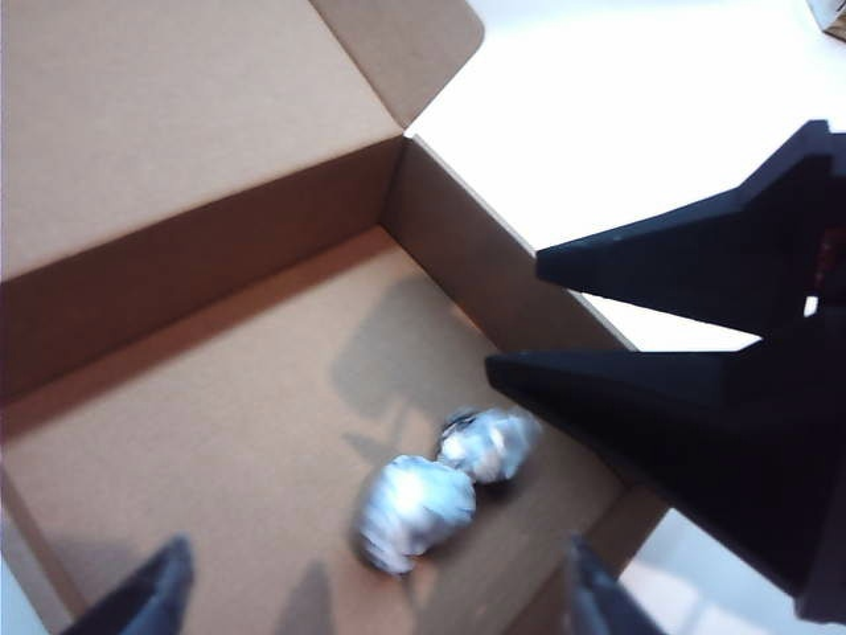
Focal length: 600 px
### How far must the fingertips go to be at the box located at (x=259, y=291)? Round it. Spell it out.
Eight inches

